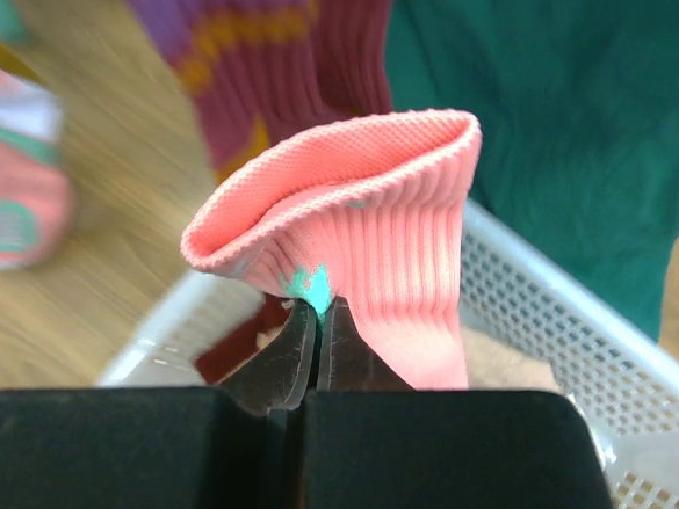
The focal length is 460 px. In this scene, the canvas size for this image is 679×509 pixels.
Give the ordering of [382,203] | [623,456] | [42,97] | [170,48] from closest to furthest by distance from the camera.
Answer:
[382,203] < [170,48] < [42,97] < [623,456]

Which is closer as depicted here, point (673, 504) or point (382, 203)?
point (382, 203)

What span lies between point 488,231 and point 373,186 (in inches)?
7.78

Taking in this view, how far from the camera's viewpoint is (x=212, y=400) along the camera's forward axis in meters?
0.038

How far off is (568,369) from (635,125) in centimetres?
18.4

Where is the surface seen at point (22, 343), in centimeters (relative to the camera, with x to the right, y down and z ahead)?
(-27.5, 7.8, 39.5)

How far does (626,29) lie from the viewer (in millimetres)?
195

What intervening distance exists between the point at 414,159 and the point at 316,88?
11.3 centimetres

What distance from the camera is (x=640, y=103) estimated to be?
0.206 m

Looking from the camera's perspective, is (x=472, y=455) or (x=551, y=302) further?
(x=551, y=302)

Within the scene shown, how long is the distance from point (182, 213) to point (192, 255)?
32.8cm

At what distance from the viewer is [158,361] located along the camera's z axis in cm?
29.7

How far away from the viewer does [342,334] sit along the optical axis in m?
0.109

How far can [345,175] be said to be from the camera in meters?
0.122

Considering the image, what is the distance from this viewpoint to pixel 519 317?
1.056ft

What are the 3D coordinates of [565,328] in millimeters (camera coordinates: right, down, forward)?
(149, 49, 297)

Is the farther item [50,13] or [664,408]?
[50,13]

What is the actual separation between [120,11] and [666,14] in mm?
496

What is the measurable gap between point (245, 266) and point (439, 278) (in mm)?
59

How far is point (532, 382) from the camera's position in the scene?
13.21 inches

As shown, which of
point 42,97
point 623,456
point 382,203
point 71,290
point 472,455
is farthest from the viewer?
point 71,290

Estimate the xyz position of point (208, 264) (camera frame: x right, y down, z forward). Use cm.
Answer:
(-3.1, 0.2, 10.9)

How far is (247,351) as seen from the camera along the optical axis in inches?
13.84
